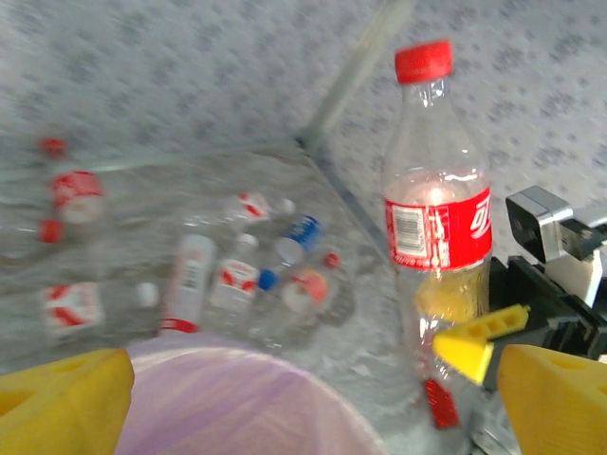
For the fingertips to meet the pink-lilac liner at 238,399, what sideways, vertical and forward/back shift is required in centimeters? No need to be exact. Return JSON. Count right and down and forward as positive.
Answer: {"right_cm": -5, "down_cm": 15, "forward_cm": 11}
